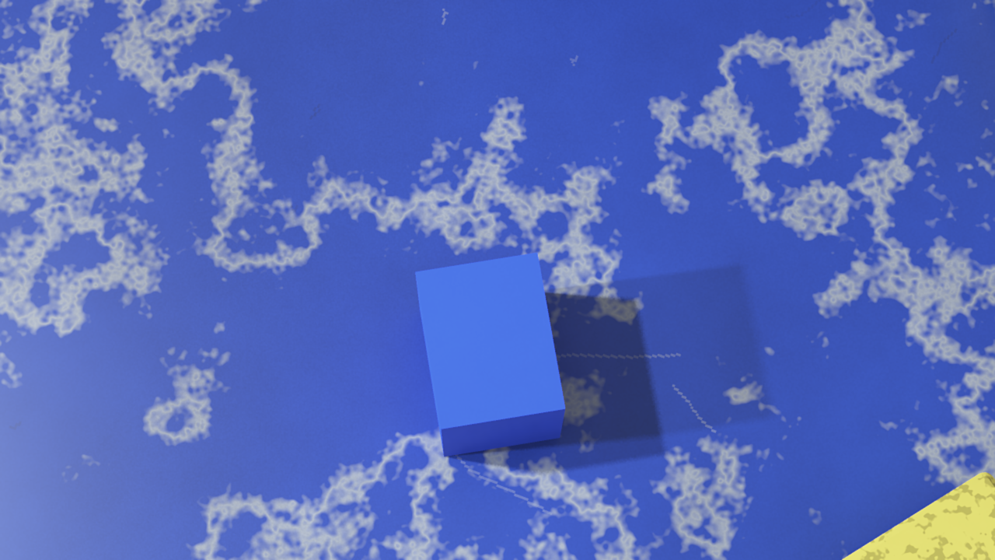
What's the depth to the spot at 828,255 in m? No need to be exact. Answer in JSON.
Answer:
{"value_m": 0.64}
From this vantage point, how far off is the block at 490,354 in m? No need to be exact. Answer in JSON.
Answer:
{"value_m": 0.59}
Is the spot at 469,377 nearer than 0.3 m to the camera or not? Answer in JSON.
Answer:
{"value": false}
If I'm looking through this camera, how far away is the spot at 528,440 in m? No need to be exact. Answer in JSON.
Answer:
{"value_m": 0.62}
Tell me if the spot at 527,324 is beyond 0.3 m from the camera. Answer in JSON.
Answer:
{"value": true}
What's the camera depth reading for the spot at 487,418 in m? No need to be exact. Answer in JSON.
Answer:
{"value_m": 0.58}
